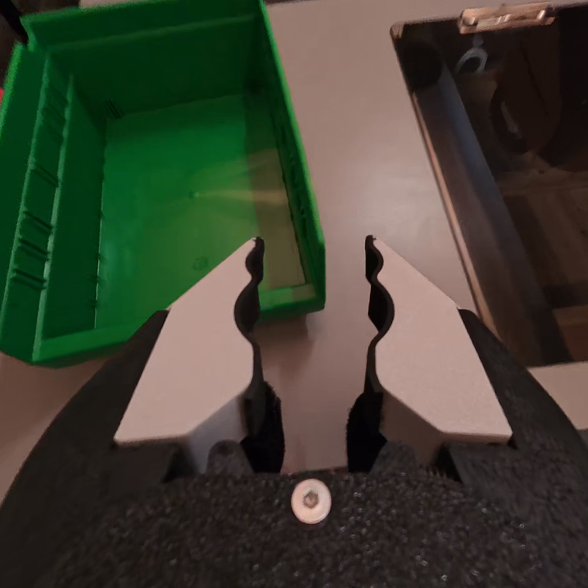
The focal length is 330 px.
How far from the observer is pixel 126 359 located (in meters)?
0.08

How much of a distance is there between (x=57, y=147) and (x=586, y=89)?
54.0 cm

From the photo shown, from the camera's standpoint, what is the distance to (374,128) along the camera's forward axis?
0.34 m

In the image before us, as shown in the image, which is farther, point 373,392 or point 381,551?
point 373,392

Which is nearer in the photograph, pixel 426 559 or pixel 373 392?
pixel 426 559

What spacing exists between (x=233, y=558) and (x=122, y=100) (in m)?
0.44

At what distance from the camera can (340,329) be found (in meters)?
0.27

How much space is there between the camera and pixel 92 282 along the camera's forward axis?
0.31 metres

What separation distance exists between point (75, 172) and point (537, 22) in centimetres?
55.9

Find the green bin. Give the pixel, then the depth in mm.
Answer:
(51, 173), 284 mm

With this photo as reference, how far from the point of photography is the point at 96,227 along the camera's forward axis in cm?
32.5

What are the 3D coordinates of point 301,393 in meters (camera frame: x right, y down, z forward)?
(0.007, 0.074, 0.261)

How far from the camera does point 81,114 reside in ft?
1.10

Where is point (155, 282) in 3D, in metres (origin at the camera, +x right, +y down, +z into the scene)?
(-0.120, -0.012, 0.304)

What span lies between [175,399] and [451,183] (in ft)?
1.07

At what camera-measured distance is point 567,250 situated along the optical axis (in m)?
0.27

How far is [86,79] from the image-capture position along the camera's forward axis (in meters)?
0.34
